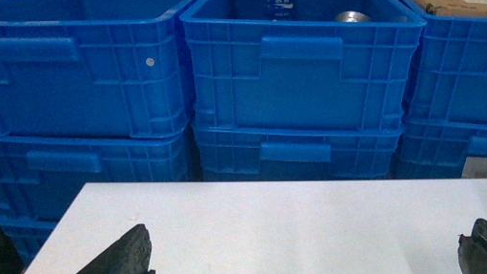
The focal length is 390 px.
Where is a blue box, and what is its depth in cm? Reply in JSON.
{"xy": [312, 71], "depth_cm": 51.4}
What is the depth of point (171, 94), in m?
0.510
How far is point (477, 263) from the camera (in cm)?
9.7
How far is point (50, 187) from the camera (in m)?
0.577
